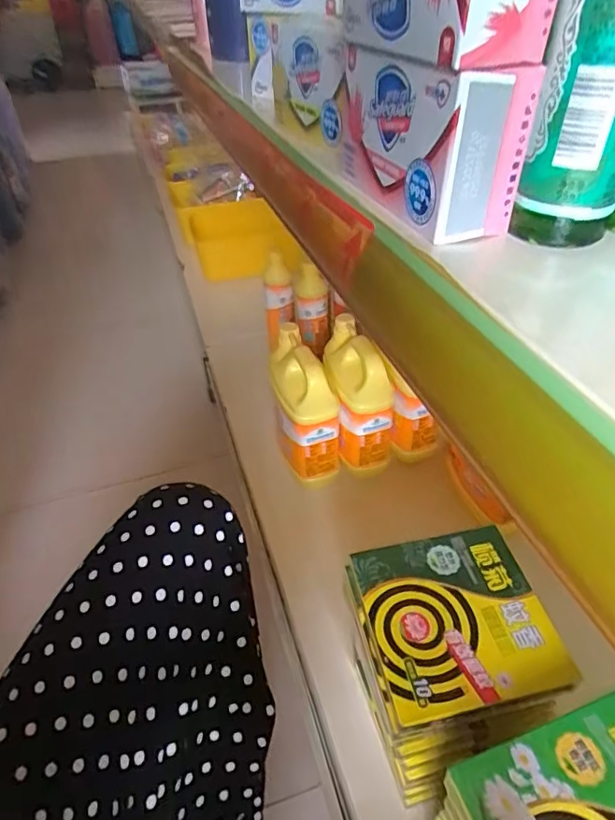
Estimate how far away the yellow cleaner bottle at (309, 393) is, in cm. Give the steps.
Edge pixels: (294, 323), (315, 482)
Physical size: about 22.9 cm
Apparent size = sqrt((315 - 294)^2 + (482 - 323)^2) = 160 px
Focal length: about 530 px
Distance from the camera = focal length * physical size / apparent size = 530 * 22.9 / 160 = 75.9 cm
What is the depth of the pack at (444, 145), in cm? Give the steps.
Edge pixels: (435, 67), (435, 245)
Physical size: about 7.9 cm
Apparent size = 245 - 67 = 178 px
Distance from the camera = focal length * physical size / apparent size = 530 * 7.9 / 178 = 23.5 cm
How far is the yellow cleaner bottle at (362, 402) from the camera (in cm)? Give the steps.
Edge pixels: (344, 313), (374, 470)
Physical size: about 23.4 cm
Apparent size = sqrt((374 - 344)^2 + (470 - 313)^2) = 160 px
Distance from the camera = focal length * physical size / apparent size = 530 * 23.4 / 160 = 77.5 cm
